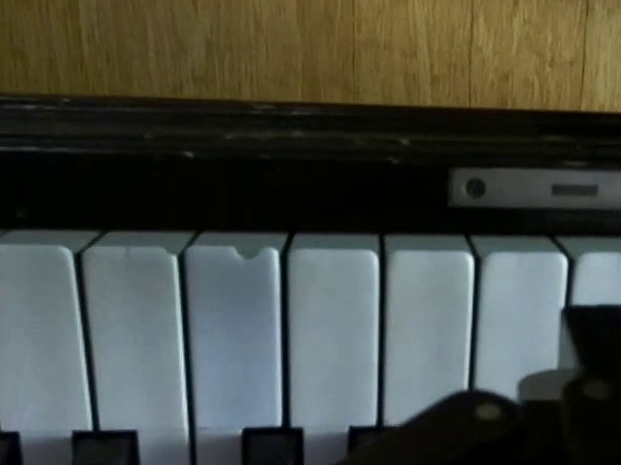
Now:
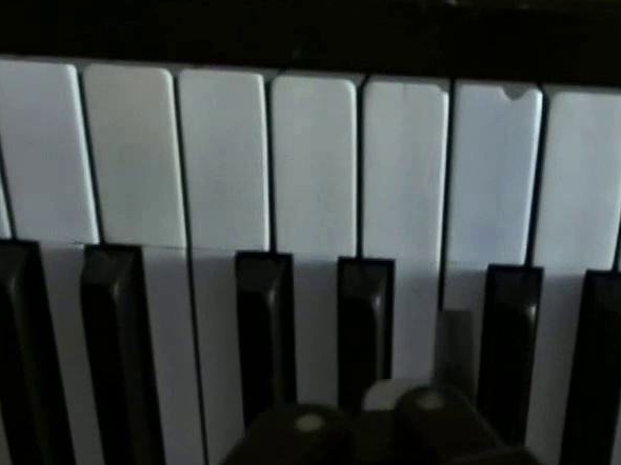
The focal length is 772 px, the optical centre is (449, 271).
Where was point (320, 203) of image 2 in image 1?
[45, 375]
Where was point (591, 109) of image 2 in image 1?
[331, 265]
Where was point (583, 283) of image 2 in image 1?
[348, 441]
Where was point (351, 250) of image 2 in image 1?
[86, 424]
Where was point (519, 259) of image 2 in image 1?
[276, 420]
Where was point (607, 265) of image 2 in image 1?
[371, 421]
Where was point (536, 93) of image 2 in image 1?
[273, 250]
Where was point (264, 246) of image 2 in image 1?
out of view
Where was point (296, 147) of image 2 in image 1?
[11, 318]
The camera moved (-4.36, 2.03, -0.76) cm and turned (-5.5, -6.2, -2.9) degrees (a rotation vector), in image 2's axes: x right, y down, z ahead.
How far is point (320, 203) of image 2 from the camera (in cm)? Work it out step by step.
Same point in image 1: (45, 375)
Lens distortion: small
Corrected for the turn = (45, 375) rotated by (5.5, 6.2, 2.9) degrees = (146, 280)
Parallax in x = 146 - 320 = -174 px
Pixels from centre = 146 - 449 = -303 px
Depth = (focal length * move right - pixels from centre * move ahead) / parallax = (772 * (-4.36) - (-303) * (-0.76)) / (-174) = (-3365.92 - 230.28) / (-174) = -3596.2 / (-174) = 20.7 cm
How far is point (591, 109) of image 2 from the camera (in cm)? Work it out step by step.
Same point in image 1: (331, 265)
Lens distortion: small
Corrected for the turn = (331, 265) rotated by (5.5, 6.2, 2.9) degrees = (417, 187)
Parallax in x = 417 - 591 = -174 px
Pixels from centre = 417 - 449 = -32 px
Depth = (focal length * move right - pixels from centre * move ahead) / parallax = (772 * (-4.36) - (-32) * (-0.76)) / (-174) = (-3365.92 - 24.32) / (-174) = -3390.24 / (-174) = 19.5 cm
